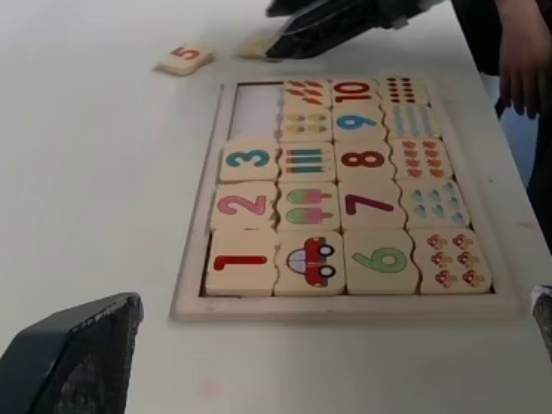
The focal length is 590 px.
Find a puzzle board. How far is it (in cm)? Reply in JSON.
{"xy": [340, 205], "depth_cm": 27.3}
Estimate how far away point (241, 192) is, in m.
0.283
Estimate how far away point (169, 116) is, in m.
0.350
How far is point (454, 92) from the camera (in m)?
0.359
